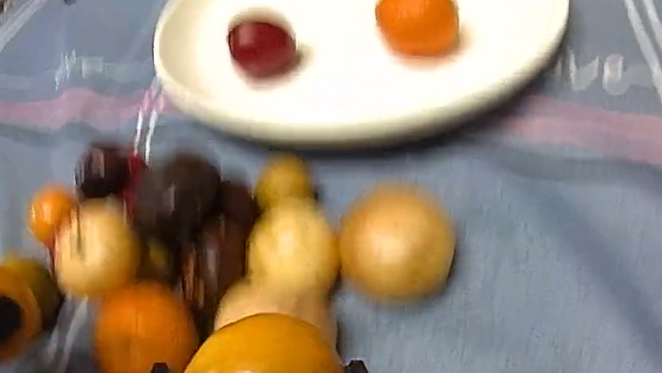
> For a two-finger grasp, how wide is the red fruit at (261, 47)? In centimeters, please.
3.7 centimeters
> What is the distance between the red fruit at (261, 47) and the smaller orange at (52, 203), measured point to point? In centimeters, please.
14.4 centimeters
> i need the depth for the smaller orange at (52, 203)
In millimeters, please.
260 millimeters
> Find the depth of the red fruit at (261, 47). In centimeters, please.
25.2 centimeters
